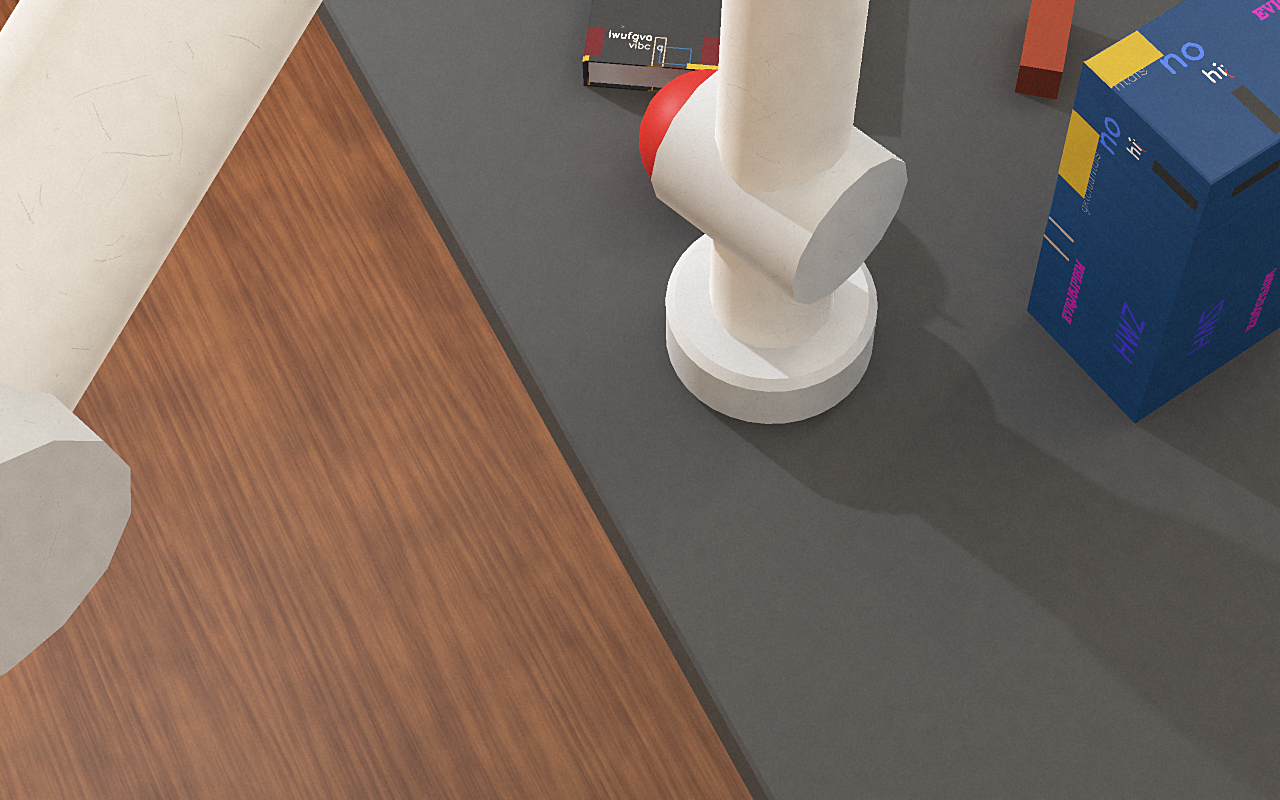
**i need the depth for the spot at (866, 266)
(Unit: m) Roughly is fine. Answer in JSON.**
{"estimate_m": 1.07}

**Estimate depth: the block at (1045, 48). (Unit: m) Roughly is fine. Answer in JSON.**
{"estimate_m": 1.15}

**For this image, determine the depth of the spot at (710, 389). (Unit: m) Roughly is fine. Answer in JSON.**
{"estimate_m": 1.05}

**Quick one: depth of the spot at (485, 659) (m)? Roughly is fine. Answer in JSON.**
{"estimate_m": 1.86}

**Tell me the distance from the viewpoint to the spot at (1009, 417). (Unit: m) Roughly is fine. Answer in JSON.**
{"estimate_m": 1.07}

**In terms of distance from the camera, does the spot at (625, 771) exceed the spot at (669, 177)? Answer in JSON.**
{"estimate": true}

